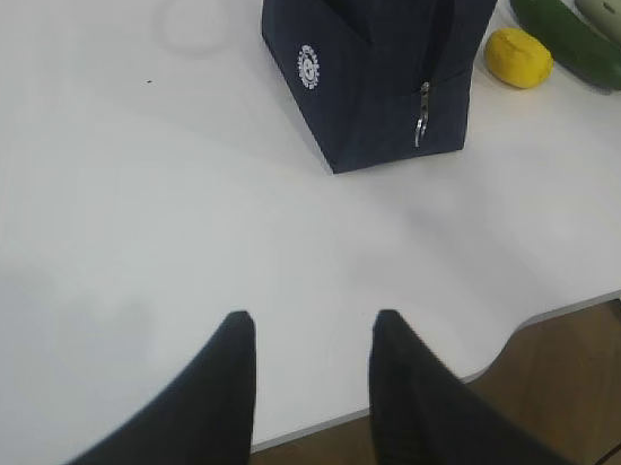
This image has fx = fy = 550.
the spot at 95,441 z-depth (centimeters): 33.2
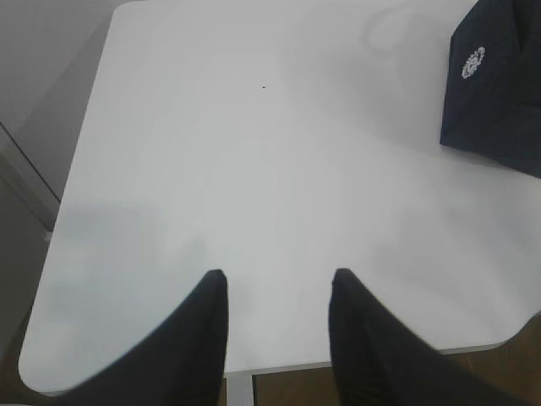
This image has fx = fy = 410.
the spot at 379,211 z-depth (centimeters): 41.6
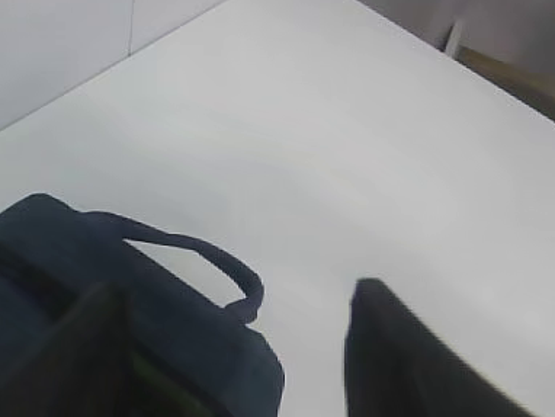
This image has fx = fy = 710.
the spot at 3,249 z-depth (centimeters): 38.3
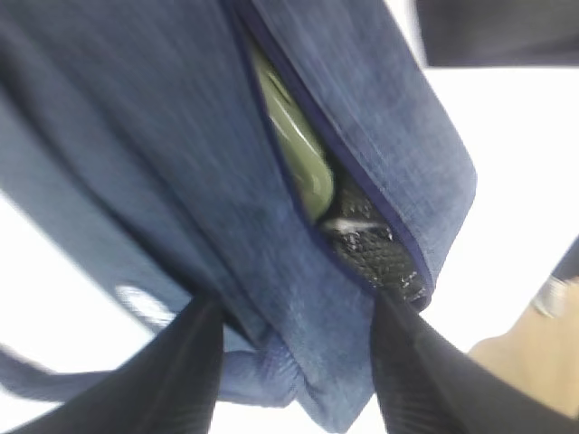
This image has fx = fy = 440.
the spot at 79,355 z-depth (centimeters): 26.1
